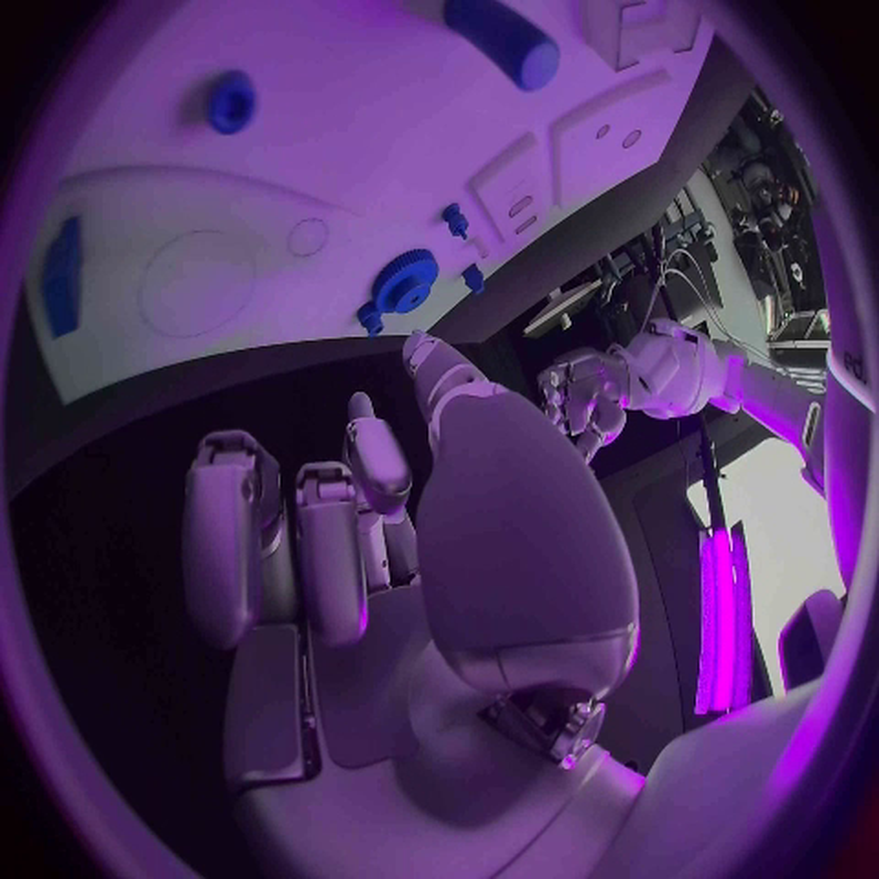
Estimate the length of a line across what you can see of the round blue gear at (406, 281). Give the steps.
Actual size ≈ 5.8 cm
Opposite edges: (376, 306), (434, 259)
Apparent size = sqrt((434 - 376)^2 + (306 - 259)^2) = 75 px
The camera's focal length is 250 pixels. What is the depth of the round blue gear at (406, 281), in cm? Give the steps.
Depth = focal length * actual size / apparent size = 250 * 5.8 / 75 = 19.3 cm
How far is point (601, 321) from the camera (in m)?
2.021
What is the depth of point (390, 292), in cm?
18.6
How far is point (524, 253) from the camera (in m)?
0.287
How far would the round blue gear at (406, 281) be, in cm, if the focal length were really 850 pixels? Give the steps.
Depth = focal length * actual size / apparent size = 850 * 5.8 / 75 = 65.7 cm
